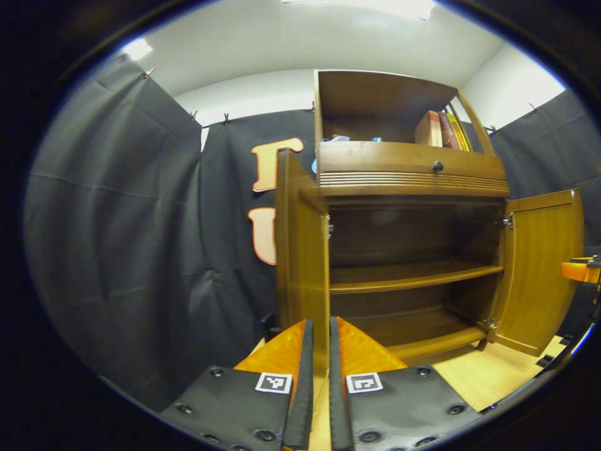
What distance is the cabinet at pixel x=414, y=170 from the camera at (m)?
0.411 m
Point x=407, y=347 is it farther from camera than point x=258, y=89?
No
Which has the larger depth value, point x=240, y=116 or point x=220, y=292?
Point x=240, y=116
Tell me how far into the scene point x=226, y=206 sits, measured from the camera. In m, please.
1.068 m
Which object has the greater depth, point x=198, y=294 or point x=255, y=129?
Point x=255, y=129
